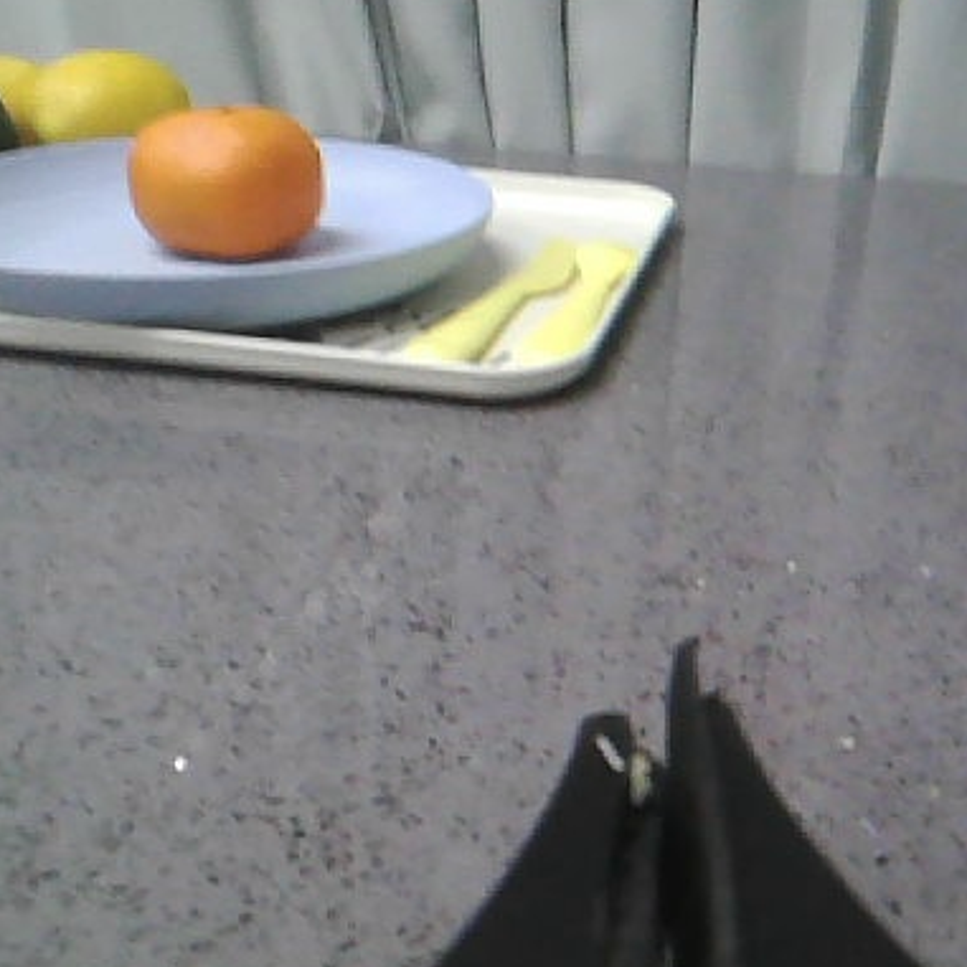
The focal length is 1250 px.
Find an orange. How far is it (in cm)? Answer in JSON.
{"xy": [224, 181], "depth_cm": 47.3}
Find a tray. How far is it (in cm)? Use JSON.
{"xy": [354, 351], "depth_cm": 43.6}
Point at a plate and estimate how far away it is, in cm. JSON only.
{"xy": [31, 232], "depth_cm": 52.7}
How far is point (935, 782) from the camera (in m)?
0.250
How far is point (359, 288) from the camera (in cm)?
43.6
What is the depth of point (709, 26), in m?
0.717
